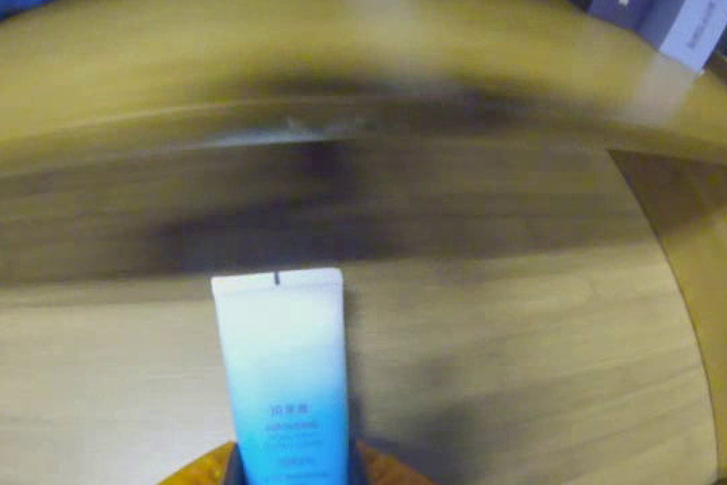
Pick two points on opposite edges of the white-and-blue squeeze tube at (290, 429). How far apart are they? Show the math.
Real span ≈ 3.4 cm
Opposite edges: (235, 434), (348, 424)
Span in pixels = √((348 - 235)² + (434 - 424)²) = 113 px
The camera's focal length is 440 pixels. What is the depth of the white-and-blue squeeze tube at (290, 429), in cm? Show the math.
Distance = focal length × real span / span in pixels = 440 × 3.4 / 113 = 13.2 cm
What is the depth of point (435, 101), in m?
0.101
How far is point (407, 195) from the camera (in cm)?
23.8
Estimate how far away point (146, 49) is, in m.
0.113
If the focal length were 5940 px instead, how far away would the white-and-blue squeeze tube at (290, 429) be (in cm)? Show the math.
Distance = focal length × real span / span in pixels = 5940 × 3.4 / 113 = 178.7 cm
